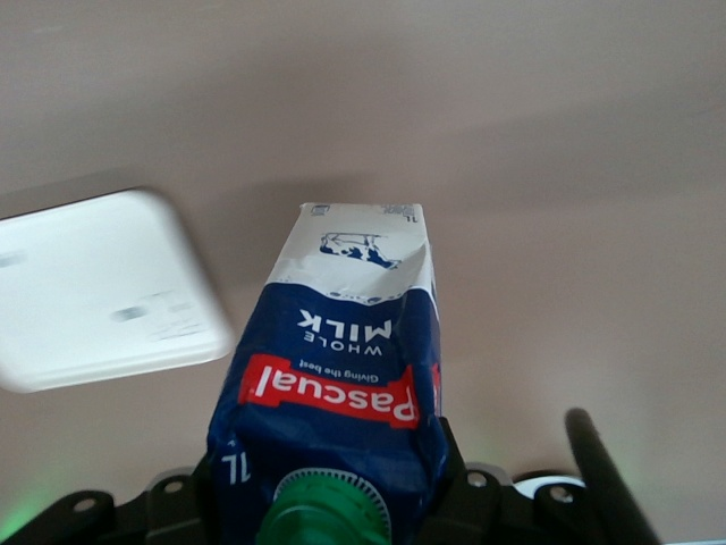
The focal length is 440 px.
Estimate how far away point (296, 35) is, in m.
0.358
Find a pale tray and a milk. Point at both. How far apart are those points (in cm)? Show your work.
Pale tray: pixel (102, 290), depth ≈ 48.7 cm
Milk: pixel (340, 375), depth ≈ 13.7 cm
Offset across the image ≈ 28.7 cm
Depth offset = 48.7 − 13.7 = 35.0 cm
Total distance = √(offset across the image² + depth offset²) = √(28.7² + 35.0²) = 45.3 cm
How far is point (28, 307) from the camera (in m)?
0.502
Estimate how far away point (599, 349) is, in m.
0.517
